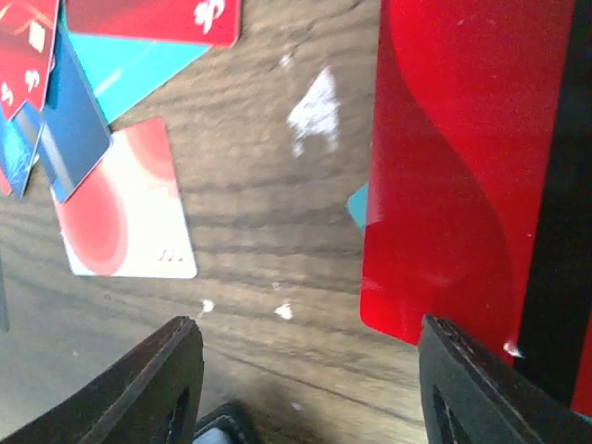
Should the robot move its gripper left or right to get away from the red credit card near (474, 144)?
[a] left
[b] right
[a]
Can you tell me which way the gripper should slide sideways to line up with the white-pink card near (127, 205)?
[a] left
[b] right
[a]
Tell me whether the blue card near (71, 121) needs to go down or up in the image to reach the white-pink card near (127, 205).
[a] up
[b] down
[b]
